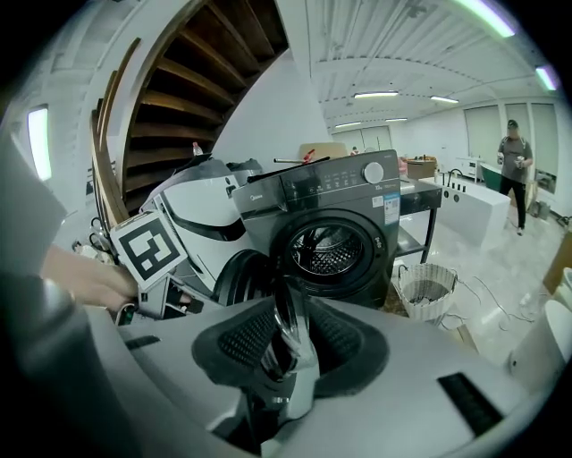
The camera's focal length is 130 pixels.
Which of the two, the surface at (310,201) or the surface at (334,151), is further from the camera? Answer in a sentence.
Of the surface at (310,201) and the surface at (334,151), the more remote from the camera is the surface at (334,151).
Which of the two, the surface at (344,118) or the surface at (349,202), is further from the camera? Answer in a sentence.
Of the surface at (344,118) and the surface at (349,202), the more remote from the camera is the surface at (344,118).
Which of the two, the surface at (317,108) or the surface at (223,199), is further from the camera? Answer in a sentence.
Of the surface at (317,108) and the surface at (223,199), the more remote from the camera is the surface at (317,108).
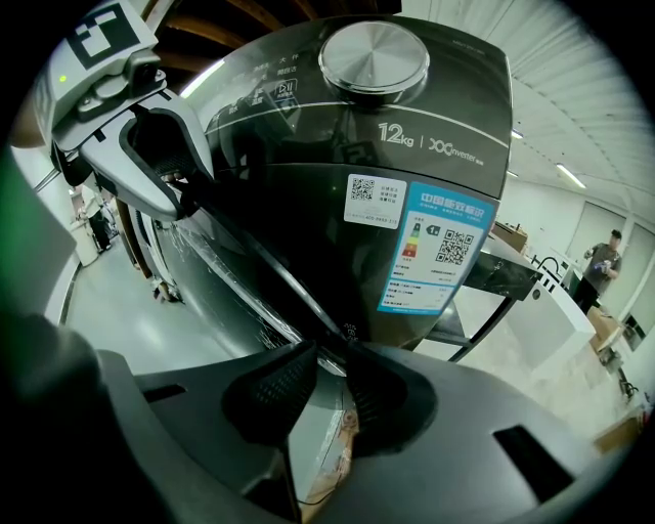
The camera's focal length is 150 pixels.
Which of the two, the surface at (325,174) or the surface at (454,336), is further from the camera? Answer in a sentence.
Of the surface at (325,174) and the surface at (454,336), the more remote from the camera is the surface at (454,336).
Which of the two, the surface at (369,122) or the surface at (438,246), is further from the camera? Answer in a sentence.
Of the surface at (369,122) and the surface at (438,246), the more remote from the camera is the surface at (438,246).
